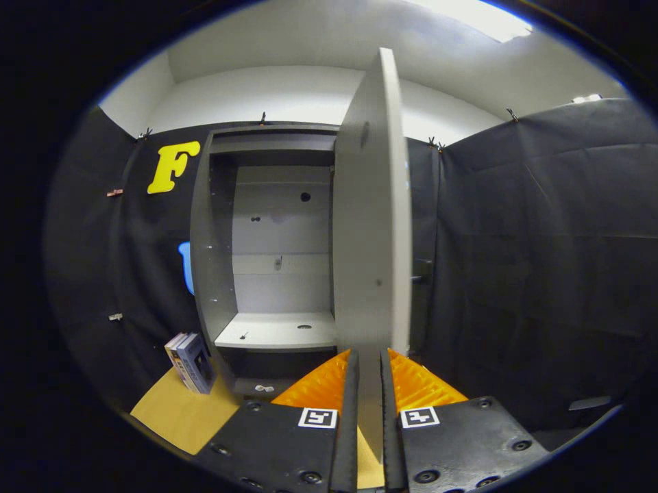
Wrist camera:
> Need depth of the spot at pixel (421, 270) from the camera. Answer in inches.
approximately 46 in
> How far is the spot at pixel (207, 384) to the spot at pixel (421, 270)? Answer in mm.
approximately 1213 mm
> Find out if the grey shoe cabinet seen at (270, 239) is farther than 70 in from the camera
no
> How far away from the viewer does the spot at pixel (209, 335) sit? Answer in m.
approximately 0.44 m
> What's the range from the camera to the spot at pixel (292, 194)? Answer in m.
approximately 0.77 m
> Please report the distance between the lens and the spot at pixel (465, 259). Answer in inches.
approximately 38 in
